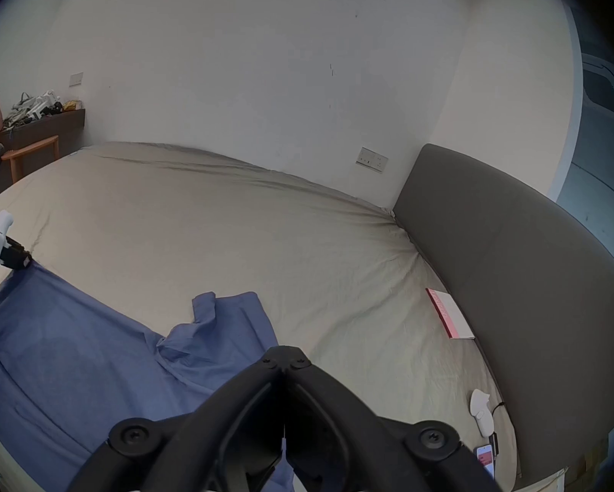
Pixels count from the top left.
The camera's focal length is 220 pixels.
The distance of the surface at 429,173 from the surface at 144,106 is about 1.680 metres.
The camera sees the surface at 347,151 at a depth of 1.147 metres.
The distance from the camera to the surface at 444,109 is 0.969 metres.
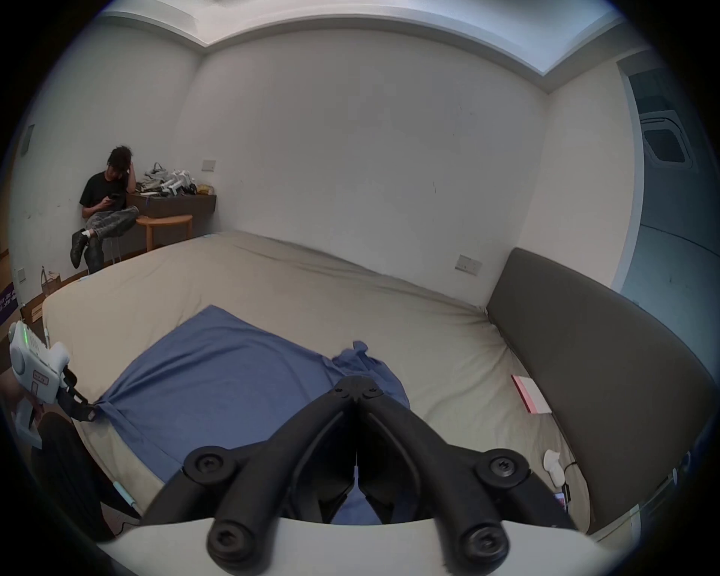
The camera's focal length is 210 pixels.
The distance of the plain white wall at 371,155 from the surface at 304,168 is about 0.451 metres.
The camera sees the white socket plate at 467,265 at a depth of 1.310 metres.
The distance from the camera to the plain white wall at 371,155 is 1.172 metres.
